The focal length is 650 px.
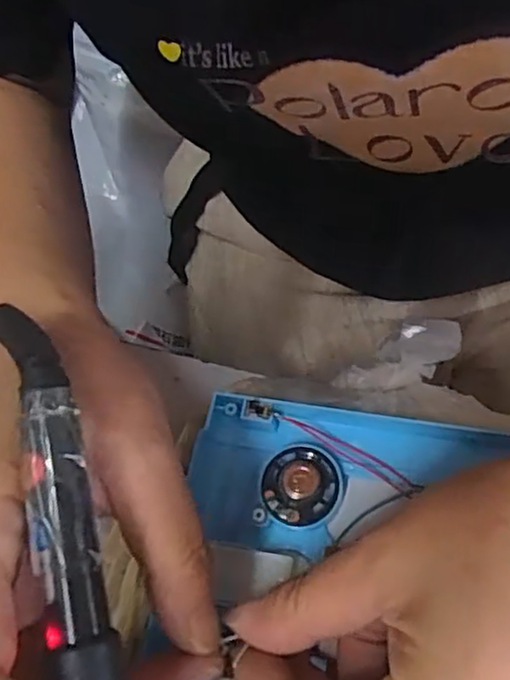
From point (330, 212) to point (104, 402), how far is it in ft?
0.635

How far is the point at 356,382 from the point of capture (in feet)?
0.868

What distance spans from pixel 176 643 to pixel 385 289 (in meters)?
0.227

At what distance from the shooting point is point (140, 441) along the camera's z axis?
0.188 metres

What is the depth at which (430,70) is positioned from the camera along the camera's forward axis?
196 millimetres

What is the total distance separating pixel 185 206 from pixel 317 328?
0.133 m

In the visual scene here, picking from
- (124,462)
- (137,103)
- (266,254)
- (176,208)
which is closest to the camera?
(124,462)

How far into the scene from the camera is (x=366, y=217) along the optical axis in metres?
0.346

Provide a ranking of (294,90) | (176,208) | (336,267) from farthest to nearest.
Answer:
(176,208) > (336,267) > (294,90)

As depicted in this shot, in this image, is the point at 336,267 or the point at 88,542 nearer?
the point at 88,542

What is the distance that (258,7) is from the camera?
0.195 meters

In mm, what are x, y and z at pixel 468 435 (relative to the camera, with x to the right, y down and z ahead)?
(80, 36, 239)

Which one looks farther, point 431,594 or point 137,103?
point 137,103

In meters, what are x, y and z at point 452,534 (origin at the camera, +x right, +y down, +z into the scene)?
(0.049, 0.048, 0.159)

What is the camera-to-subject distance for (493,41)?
185 mm

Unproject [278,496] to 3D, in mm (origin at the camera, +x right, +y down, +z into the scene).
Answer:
(9, 56, 237)

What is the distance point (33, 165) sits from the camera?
29.3 centimetres

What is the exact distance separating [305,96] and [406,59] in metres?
0.037

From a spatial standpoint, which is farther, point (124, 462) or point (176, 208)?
point (176, 208)

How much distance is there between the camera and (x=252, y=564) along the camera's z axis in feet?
0.756

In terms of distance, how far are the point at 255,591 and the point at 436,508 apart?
0.286 feet

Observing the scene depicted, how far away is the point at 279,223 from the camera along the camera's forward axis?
1.218ft

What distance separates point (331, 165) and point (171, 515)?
213mm
